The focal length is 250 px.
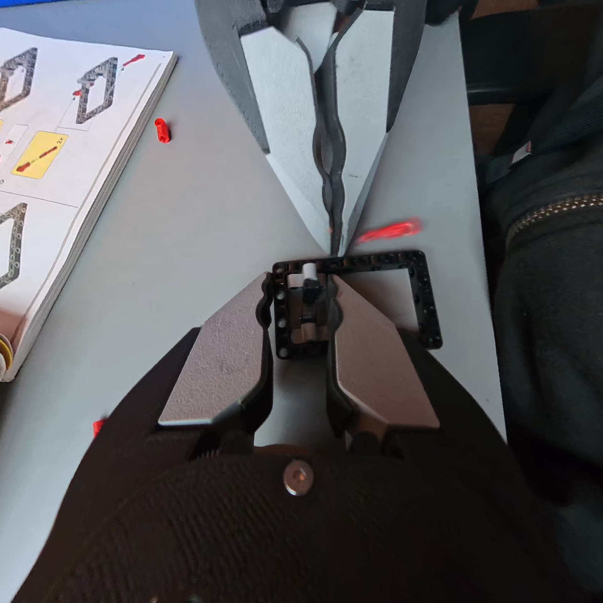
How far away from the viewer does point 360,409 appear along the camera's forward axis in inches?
2.63

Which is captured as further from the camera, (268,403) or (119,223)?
(119,223)

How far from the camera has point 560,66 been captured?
0.717 feet

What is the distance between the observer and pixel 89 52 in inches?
8.67

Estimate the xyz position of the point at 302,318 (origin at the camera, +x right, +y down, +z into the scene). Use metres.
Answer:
(0.001, 0.009, 0.137)

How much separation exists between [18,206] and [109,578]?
0.831 feet

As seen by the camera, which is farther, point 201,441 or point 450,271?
point 450,271

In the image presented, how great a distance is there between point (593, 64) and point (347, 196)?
0.14m

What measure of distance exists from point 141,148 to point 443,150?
8.71 inches

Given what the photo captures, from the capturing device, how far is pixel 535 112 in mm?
242

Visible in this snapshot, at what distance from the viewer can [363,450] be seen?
57mm

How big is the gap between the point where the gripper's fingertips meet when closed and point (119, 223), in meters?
0.14

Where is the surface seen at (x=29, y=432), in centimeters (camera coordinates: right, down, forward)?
(-15.9, 7.6, 14.8)

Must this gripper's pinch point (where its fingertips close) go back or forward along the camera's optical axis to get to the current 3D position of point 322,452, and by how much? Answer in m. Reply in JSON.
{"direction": "back", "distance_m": 0.020}

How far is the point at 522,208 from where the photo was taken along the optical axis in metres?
0.12

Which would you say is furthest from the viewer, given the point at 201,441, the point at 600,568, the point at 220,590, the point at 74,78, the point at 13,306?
the point at 74,78

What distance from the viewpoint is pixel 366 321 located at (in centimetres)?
9.8

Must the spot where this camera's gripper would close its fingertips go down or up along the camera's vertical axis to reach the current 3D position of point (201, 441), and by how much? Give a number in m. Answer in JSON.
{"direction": "down", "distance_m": 0.048}

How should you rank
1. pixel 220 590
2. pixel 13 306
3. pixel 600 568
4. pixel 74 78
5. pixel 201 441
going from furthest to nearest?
1. pixel 74 78
2. pixel 13 306
3. pixel 600 568
4. pixel 201 441
5. pixel 220 590

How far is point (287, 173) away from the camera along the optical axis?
123 millimetres

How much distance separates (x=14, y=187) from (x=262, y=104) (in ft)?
0.70

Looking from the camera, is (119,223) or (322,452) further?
(119,223)

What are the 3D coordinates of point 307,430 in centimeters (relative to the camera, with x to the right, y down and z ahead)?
(0.3, 6.9, 13.5)

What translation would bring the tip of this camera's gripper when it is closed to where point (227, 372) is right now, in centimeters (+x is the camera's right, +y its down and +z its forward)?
(-2.2, 3.6, -7.5)

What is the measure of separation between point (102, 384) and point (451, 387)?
182mm

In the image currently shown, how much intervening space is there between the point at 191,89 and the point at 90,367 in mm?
221

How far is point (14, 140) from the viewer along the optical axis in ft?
0.66
